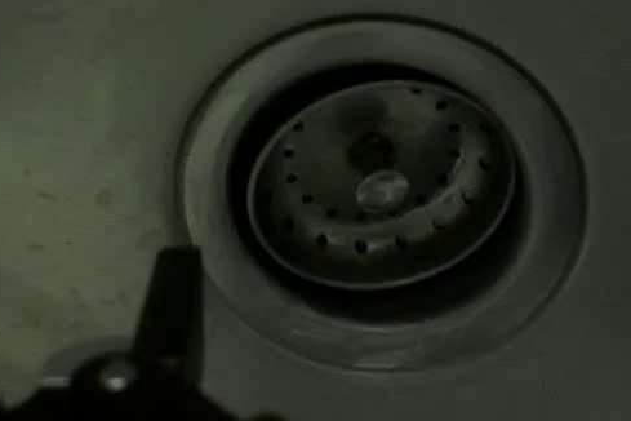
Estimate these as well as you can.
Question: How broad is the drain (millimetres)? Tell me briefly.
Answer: About 117mm, judging by the image.

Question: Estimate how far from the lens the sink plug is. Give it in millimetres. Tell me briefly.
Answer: Depth: 281mm.

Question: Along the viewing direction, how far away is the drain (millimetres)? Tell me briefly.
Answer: Approximately 276mm.

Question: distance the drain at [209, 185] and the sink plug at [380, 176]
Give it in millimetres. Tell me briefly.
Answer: roughly 51mm

